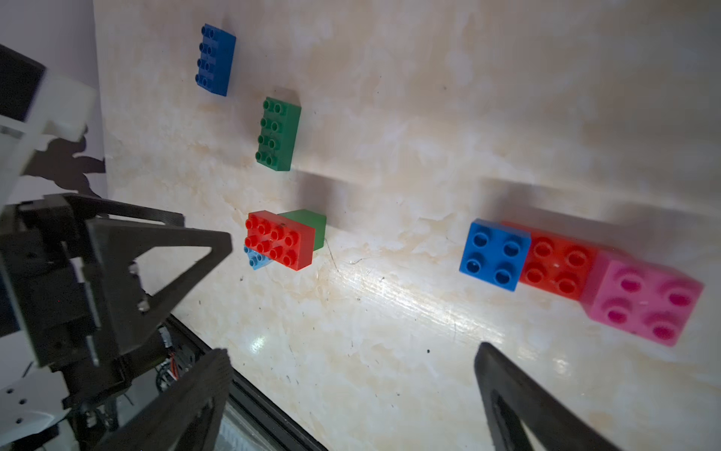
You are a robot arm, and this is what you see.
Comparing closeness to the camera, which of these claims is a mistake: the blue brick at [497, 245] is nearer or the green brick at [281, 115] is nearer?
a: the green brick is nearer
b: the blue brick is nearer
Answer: a: the green brick is nearer
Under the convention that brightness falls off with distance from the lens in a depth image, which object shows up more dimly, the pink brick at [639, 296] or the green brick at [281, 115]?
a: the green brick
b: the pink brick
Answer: a: the green brick
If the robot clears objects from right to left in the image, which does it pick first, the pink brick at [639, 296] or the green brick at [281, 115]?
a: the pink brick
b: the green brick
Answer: a: the pink brick
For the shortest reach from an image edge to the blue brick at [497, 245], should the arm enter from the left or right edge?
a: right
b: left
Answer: a: right
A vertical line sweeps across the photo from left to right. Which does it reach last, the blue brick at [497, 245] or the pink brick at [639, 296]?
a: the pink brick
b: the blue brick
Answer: a: the pink brick
